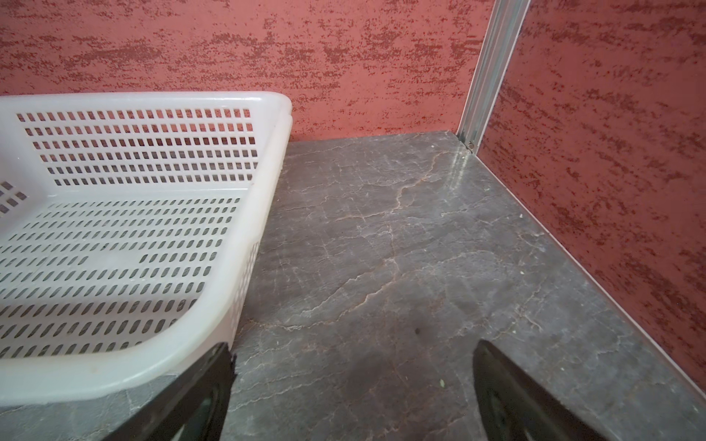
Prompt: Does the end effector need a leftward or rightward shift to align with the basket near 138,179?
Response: It's left for the basket near 138,179.

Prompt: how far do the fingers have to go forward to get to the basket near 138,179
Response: Approximately 22.2 cm.

